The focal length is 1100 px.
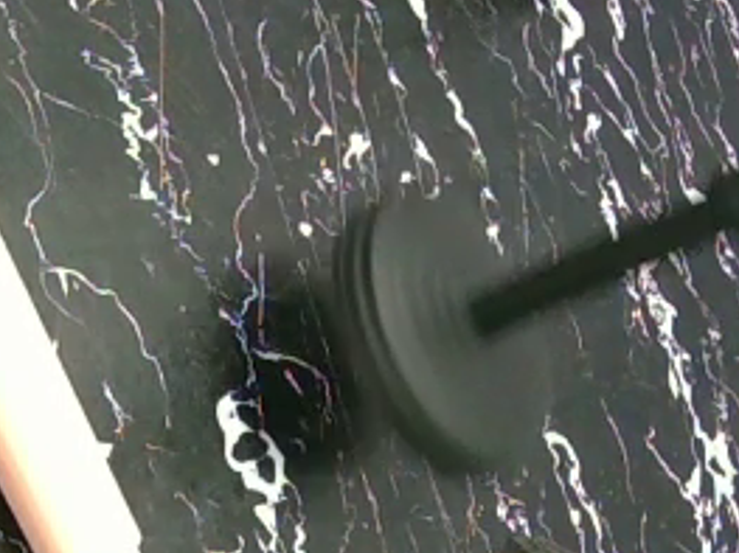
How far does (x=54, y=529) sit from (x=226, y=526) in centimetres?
8.6

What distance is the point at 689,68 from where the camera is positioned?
0.729 metres

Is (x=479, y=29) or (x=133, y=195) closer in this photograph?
(x=133, y=195)

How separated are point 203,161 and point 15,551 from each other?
0.167 meters

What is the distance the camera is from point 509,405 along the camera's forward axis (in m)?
0.409

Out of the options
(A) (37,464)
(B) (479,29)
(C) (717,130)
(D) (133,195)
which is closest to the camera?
(A) (37,464)

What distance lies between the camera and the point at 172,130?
0.411m

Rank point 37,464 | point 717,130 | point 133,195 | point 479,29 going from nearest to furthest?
point 37,464 < point 133,195 < point 479,29 < point 717,130

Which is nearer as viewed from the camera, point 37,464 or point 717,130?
point 37,464

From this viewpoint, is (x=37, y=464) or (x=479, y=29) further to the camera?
(x=479, y=29)

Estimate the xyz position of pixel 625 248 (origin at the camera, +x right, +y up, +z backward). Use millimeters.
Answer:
(79, 8, -366)

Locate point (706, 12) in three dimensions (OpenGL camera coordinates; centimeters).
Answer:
(20.9, 16.4, -76.6)

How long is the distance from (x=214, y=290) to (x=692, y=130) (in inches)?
15.86

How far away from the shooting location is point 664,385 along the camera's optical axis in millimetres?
611

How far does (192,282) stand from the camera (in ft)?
1.303

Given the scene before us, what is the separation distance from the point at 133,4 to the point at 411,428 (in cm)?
18.8

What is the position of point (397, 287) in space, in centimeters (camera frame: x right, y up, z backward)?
(0.9, -0.4, -37.9)

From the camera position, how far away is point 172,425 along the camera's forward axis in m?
0.372

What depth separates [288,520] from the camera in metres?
0.398

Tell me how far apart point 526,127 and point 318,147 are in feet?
0.499

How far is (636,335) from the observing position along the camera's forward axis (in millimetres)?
603

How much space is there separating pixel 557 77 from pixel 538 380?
9.22 inches

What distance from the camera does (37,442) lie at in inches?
11.86
